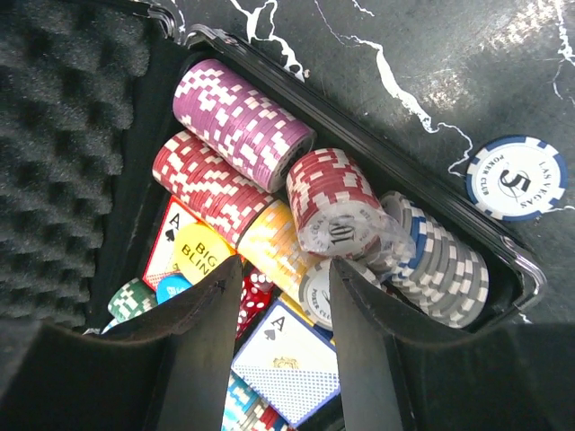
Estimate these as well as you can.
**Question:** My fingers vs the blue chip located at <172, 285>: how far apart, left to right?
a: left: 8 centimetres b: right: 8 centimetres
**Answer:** a

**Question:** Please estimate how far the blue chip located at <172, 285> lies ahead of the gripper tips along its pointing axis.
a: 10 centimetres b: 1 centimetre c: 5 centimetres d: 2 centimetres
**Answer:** c

